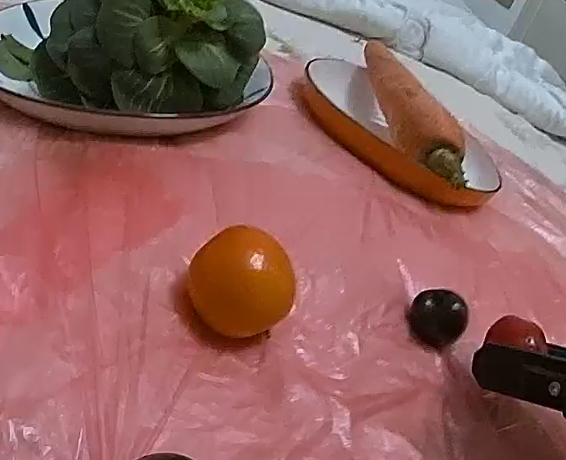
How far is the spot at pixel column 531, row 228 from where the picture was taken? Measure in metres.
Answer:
Its depth is about 0.392 m.
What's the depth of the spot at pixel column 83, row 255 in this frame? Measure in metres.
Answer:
Its depth is about 0.173 m.
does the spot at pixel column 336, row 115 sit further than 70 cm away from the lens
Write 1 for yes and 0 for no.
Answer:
0
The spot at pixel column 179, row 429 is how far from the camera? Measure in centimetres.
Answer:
14.0 cm from the camera.
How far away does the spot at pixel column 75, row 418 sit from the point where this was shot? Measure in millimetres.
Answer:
Depth: 126 mm.
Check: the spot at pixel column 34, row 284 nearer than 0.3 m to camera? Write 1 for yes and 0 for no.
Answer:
1
